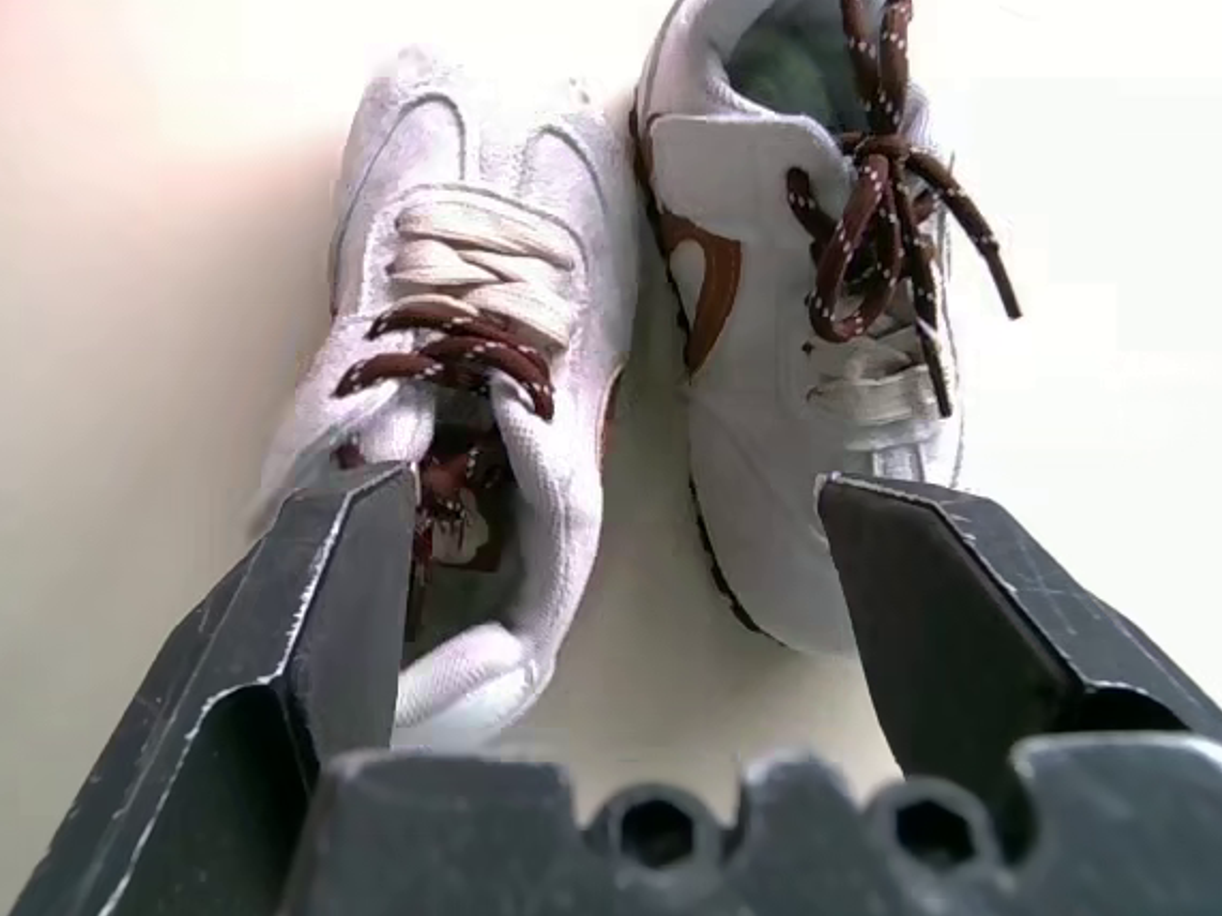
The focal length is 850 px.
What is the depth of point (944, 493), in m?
0.08
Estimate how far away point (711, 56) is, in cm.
17.7
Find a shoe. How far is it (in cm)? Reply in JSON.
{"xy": [471, 358], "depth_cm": 14.5}
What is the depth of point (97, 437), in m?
0.20
